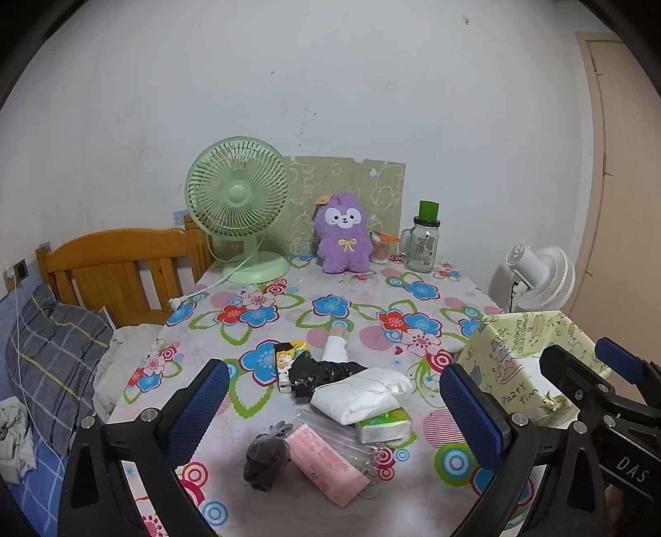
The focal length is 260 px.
Operator: If the green lid slid steadily rightward across the picture while the pink packet at (x=326, y=464) stayed put, would their side-to-side gap shrink at first?
Robot: no
Operator: Pulling a blind down over this picture from the top, which disappears first: the pink packet at (x=326, y=464) or the purple plush toy?
Robot: the purple plush toy
Operator: If a scanner read this picture from top to bottom, which of the purple plush toy or the green tissue pack would get scanned last?
Robot: the green tissue pack
Operator: If fog creeps into the image from the top edge, which of the pink packet at (x=326, y=464) or the green lid is swallowed first?
Robot: the green lid
Operator: If this shot were printed on clear film and looked at from the front, would the green tissue pack appear on the right or left of the green desk fan?
Robot: right
